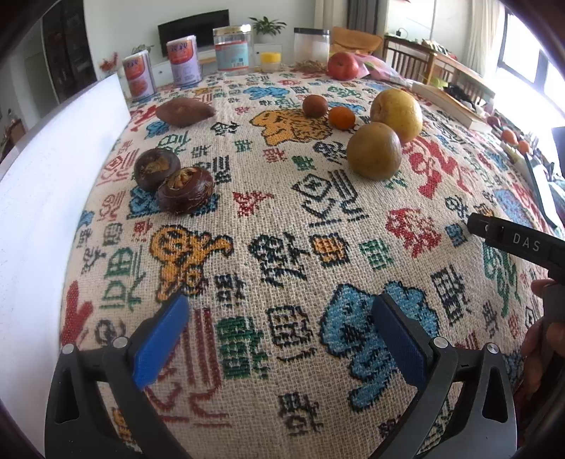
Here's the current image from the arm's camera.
Operator: The small orange located at (342, 117) is how far from the camera? A rough figure will do.
Robot: ~21 cm
Operator: What depth would a depth sensor at the camera report for the red apple located at (342, 66)? A rough figure will do.
Robot: ~33 cm
Operator: I want the depth gap: how far behind the brown pear located at (374, 151) is pixel (301, 159)? A rough figure will do.
Robot: ~4 cm
Operator: How far is the yellow pear located at (397, 110) beyond the patterned tablecloth located at (318, 219) as seen from the camera? A rough figure will do.
Robot: ~2 cm
Operator: which is nearer, pixel (370, 387) or pixel (241, 73)
Robot: Pixel (370, 387)
Operator: How far is pixel (222, 355) from me, looking through this camera? A rough figure will do.
Robot: ~9 cm
Operator: Compute the depth of pixel (424, 219) in camera coordinates. A rough figure will do.
Robot: ~14 cm
